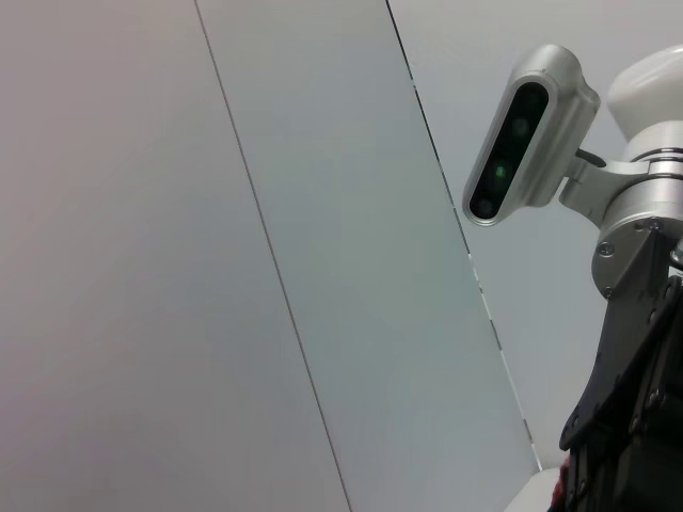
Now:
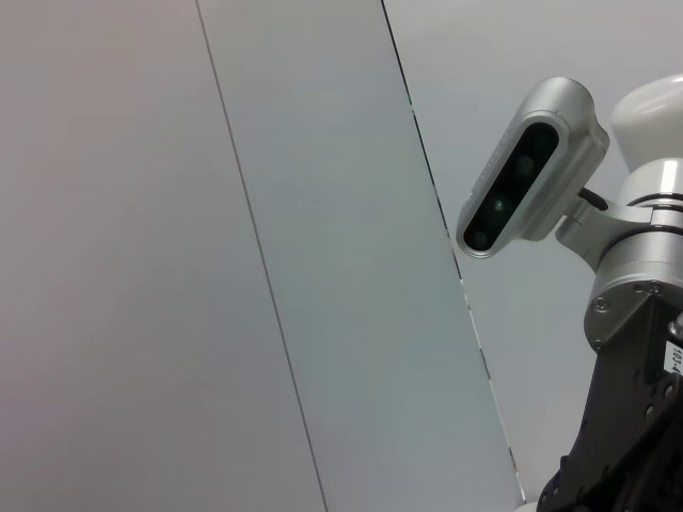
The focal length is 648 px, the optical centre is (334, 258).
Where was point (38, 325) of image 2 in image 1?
[53, 318]
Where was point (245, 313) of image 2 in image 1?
[256, 297]
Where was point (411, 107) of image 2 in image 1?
[412, 82]
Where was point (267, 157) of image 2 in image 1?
[270, 142]
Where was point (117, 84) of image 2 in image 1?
[118, 77]
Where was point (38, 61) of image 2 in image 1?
[39, 57]
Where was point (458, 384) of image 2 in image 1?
[470, 360]
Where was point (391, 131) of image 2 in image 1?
[393, 111]
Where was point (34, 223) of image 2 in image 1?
[44, 218]
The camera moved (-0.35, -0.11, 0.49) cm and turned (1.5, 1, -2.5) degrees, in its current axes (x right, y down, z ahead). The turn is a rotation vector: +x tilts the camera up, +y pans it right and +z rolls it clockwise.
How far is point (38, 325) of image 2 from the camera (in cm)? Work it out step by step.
Match in image 1: (53, 318)
Lens distortion: small
Corrected for the turn = (53, 318) rotated by (-1.5, -1, 2.5) degrees = (36, 323)
Parallax in x = 36 - 38 = -2 px, too small to triangulate
Depth ≈ 39.9 cm
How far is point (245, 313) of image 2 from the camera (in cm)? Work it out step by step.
Match in image 1: (256, 297)
Lens distortion: small
Corrected for the turn = (256, 297) rotated by (-1.5, -1, 2.5) degrees = (242, 310)
Parallax in x = 242 - 245 = -3 px, too small to triangulate
Depth ≈ 54.8 cm
